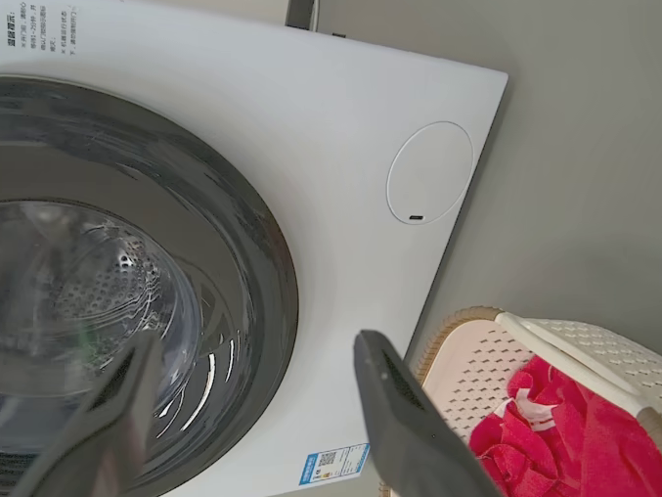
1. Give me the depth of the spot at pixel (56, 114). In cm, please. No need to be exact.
Approximately 32 cm.
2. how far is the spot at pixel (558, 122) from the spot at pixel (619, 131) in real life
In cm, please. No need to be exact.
Approximately 6 cm.
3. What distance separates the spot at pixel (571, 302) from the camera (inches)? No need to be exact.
Approximately 18 in.
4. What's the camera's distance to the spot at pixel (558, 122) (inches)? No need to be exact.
Approximately 19 in.
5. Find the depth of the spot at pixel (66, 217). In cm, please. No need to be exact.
Approximately 40 cm.
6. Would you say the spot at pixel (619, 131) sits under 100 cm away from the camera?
Yes.
